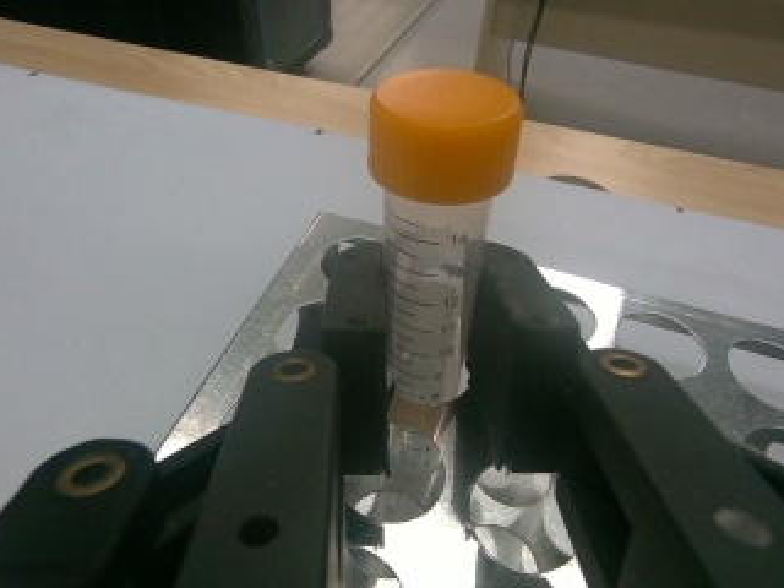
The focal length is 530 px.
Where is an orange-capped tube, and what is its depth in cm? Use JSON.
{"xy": [444, 111], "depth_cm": 6.0}
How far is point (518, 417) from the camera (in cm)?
7.5
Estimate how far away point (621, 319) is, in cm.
12.0
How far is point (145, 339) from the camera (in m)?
0.202
